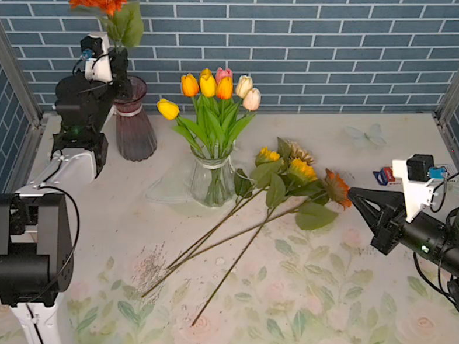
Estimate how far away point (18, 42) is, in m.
1.091
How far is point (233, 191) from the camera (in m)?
1.026
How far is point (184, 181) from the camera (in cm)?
108.3
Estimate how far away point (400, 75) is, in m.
1.176
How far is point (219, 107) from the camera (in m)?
0.886
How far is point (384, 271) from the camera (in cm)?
94.2
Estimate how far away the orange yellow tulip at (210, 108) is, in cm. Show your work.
Real size ≈ 18.2 cm
Opposite edges: (206, 67), (213, 150)
Size in the image = √((213 - 206)² + (150 - 67)²) = 83 px
Focal length ≈ 430 px
Depth = focal length × real size / size in the image = 430 × 18.2 / 83 = 94.3 cm
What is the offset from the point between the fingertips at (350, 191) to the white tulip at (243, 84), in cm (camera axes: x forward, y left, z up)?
17.7, 16.3, 19.8
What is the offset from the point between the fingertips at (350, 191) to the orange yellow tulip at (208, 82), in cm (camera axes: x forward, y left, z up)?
17.1, 23.5, 20.3
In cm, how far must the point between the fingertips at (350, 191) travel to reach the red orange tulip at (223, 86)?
31.9
